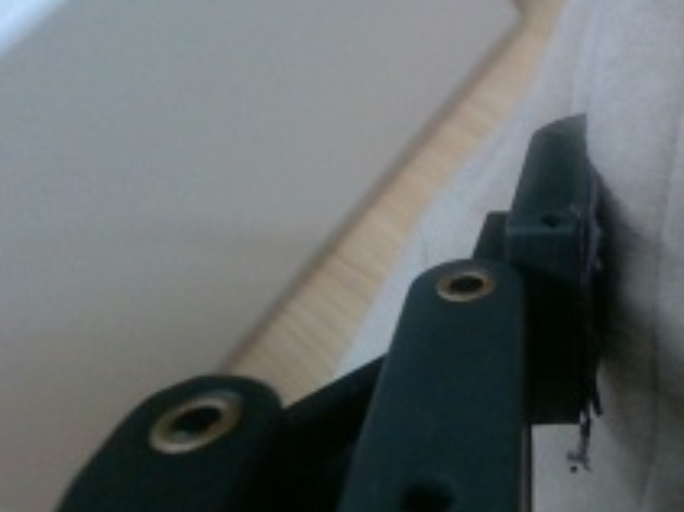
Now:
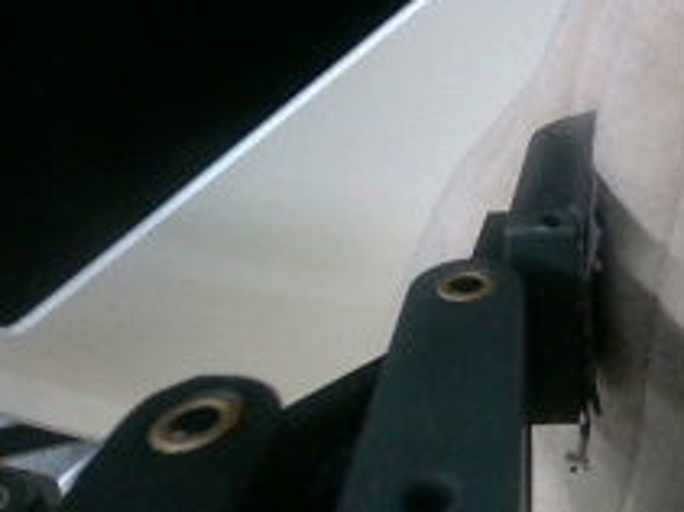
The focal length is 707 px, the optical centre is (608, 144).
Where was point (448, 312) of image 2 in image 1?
on the gripper
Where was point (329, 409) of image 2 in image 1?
on the gripper
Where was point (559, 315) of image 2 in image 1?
on the gripper
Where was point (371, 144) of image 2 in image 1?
out of view
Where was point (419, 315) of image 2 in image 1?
on the gripper
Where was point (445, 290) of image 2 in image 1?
on the gripper
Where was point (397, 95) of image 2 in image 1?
out of view
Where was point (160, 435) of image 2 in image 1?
on the gripper
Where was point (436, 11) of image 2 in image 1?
out of view
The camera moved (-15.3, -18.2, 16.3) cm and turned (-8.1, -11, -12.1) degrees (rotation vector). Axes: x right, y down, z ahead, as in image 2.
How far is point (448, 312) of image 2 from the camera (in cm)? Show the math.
Same point in image 1: it moves with the camera, so can't triangulate
Depth by eye ~ 6.5 cm
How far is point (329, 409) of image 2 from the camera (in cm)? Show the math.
Same point in image 1: it moves with the camera, so can't triangulate
Depth by eye ~ 6.5 cm
